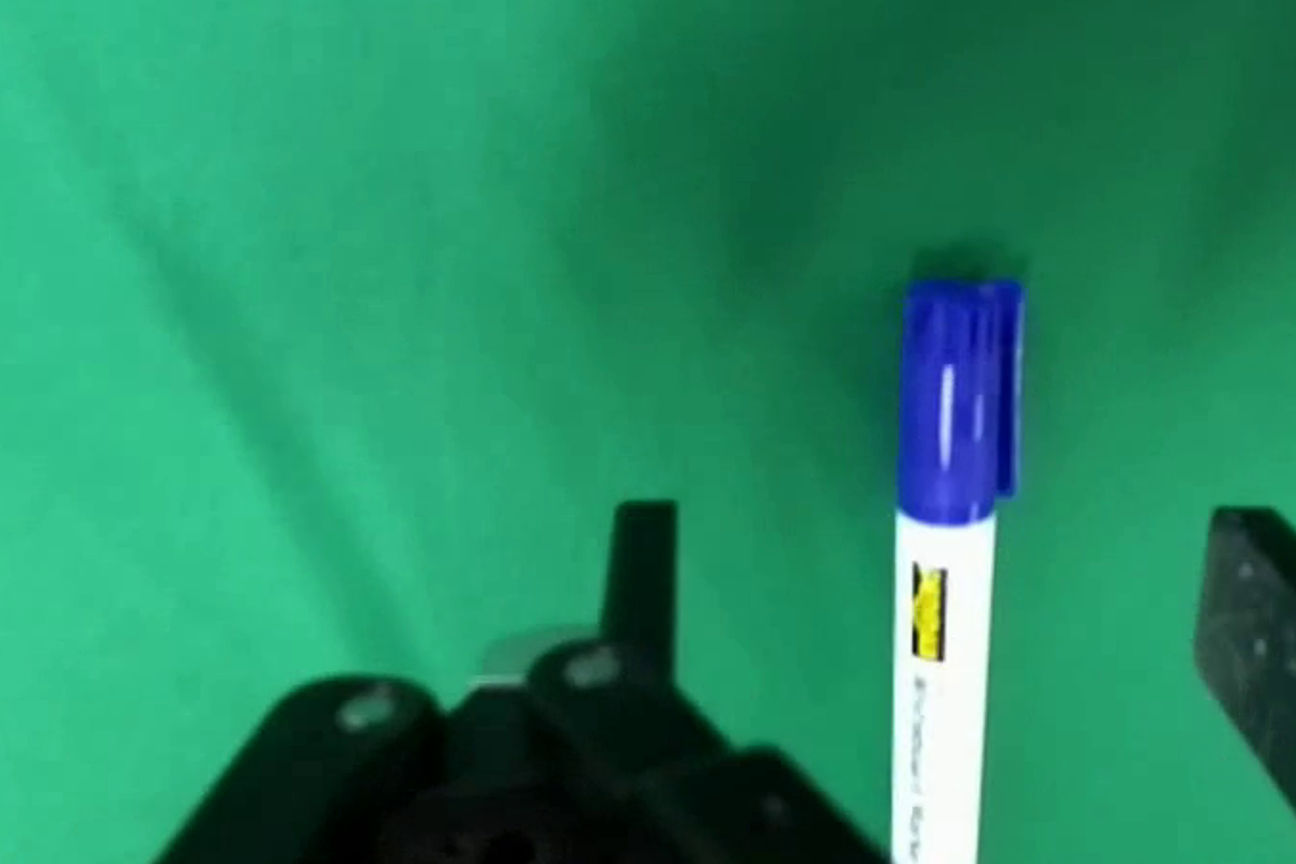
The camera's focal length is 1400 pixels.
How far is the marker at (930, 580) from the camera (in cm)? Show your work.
Physical size ≈ 1.6 cm
Opposite edges: (893, 579), (992, 583)
Apparent size = √((992 - 893)² + (583 - 579)²) = 99 px
Depth = focal length · physical size / apparent size = 1400 · 1.6 / 99 = 22.6 cm
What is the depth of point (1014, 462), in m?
0.229
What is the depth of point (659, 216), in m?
0.213
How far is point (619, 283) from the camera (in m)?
0.217
